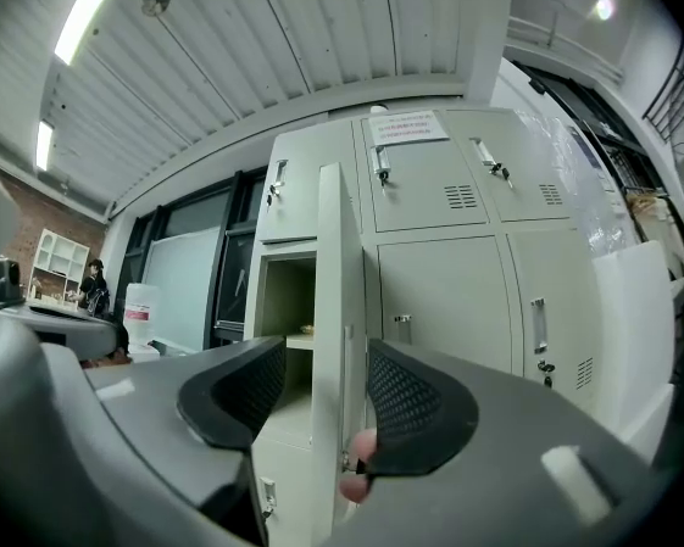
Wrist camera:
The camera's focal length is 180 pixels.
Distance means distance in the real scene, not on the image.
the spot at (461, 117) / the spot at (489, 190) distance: 29.4 cm
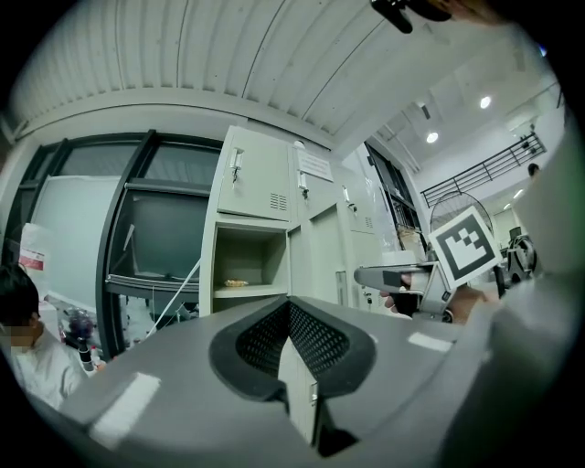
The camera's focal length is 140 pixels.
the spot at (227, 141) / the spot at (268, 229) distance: 41.4 cm
